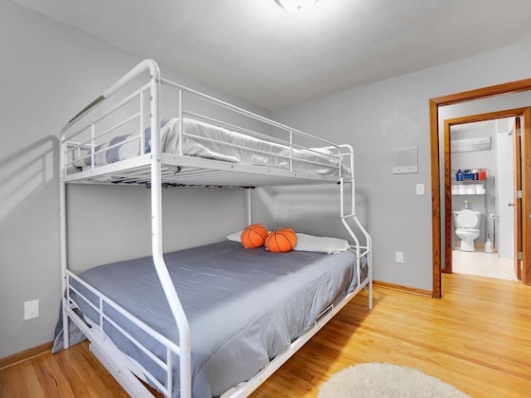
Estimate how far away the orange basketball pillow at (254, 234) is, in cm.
245.5
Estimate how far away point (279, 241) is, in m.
2.283
